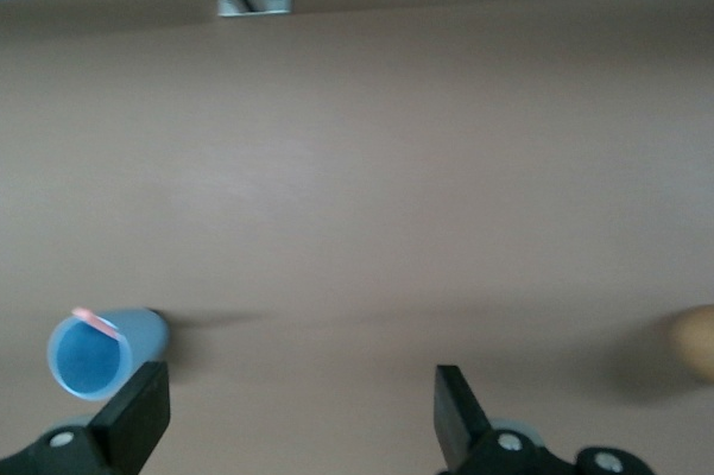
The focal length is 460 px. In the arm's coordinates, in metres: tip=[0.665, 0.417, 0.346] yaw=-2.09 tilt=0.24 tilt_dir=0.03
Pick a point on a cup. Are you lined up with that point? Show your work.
Cup: pixel (102, 353)
Where the gripper would land: (364, 287)
Gap right in the image ≈ -0.275 m
Gap up in the image ≈ -0.064 m
Image right, in the arm's axes = (cos(yaw), sin(yaw)) = (cos(-2.09), sin(-2.09)) = (-0.496, -0.868)
Image up, in the arm's axes = (-sin(yaw), cos(yaw)) = (0.868, -0.496)
Move = gap right × image right + gap up × image up = -0.275 × (-0.496, -0.868) + (-0.064) × (0.868, -0.496) = (0.081, 0.270) m
Goal = tip + move = (0.665, 0.417) + (0.081, 0.270) = (0.746, 0.687) m
Distance to move = √(0.081² + 0.270²) = 0.282 m
Lined up (within 0.02 m)? 0.282 ≥ 0.02, so no
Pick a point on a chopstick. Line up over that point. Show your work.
Chopstick: pixel (94, 321)
Where the gripper would land: (364, 287)
Gap right in the image ≈ -0.252 m
Gap up in the image ≈ -0.023 m
Image right, in the arm's axes = (cos(yaw), sin(yaw)) = (cos(-2.09), sin(-2.09)) = (-0.496, -0.868)
Image up, in the arm's axes = (-sin(yaw), cos(yaw)) = (0.868, -0.496)
Move = gap right × image right + gap up × image up = -0.252 × (-0.496, -0.868) + (-0.023) × (0.868, -0.496) = (0.105, 0.230) m
Goal = tip + move = (0.665, 0.417) + (0.105, 0.230) = (0.770, 0.647) m
Distance to move = √(0.105² + 0.230²) = 0.253 m
Lined up before moving (within 0.02 m)? 0.253 ≥ 0.02, so no
